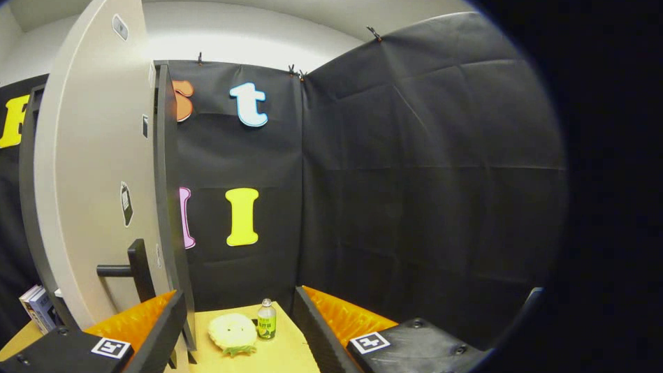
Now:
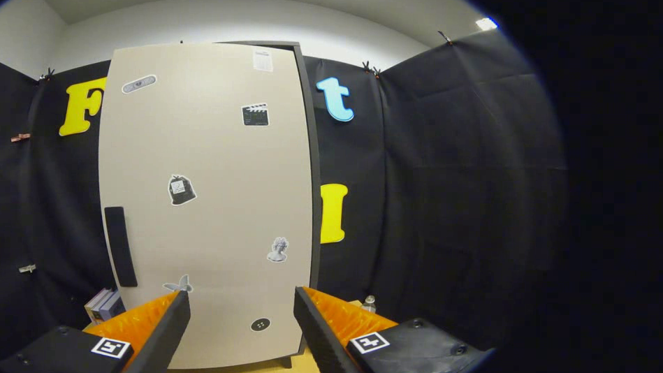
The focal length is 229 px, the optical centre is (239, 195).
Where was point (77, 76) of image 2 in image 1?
[17, 90]
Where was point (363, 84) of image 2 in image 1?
[285, 87]
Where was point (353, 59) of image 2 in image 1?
[278, 63]
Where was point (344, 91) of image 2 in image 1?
[260, 96]
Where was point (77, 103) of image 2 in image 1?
[14, 117]
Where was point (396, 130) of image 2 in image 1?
[314, 133]
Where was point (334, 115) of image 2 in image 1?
[245, 121]
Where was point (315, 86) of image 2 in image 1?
[228, 93]
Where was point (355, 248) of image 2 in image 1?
[271, 250]
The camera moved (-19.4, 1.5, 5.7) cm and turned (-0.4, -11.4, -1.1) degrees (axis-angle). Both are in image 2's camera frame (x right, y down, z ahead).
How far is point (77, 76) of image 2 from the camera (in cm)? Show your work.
Match in image 1: (17, 90)
Lens distortion: too large to triangulate
Depth ≈ 70.6 cm
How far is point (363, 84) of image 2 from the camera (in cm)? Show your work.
Match in image 1: (285, 87)
Lens distortion: too large to triangulate
Depth ≈ 93.2 cm
